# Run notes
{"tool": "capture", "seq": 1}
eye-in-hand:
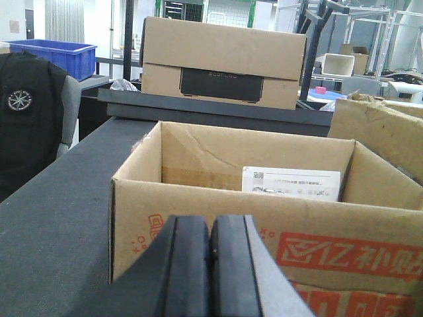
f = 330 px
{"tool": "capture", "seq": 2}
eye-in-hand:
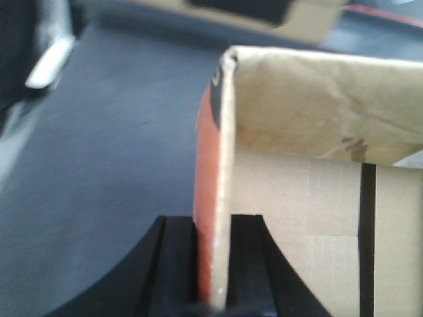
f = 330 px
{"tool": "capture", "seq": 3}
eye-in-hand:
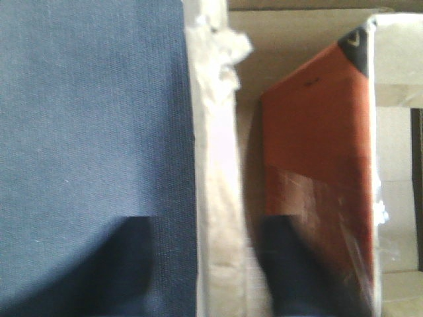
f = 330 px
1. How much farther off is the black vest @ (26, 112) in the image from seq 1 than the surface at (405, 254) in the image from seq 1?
85.4 centimeters
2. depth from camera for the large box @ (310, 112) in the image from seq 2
15.3 centimeters
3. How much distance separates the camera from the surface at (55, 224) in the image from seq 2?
46.4 centimeters
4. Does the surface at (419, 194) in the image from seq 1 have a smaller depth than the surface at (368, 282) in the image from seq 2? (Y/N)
N
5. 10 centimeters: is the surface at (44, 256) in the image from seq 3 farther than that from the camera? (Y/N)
Y
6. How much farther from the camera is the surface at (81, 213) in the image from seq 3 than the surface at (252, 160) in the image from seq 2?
3.4 centimeters
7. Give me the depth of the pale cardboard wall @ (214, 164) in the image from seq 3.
7.2 centimeters
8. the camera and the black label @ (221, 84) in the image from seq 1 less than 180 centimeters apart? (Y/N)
Y
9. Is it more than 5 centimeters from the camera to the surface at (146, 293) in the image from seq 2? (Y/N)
Y
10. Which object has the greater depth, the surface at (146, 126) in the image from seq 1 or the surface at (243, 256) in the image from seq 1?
the surface at (146, 126) in the image from seq 1
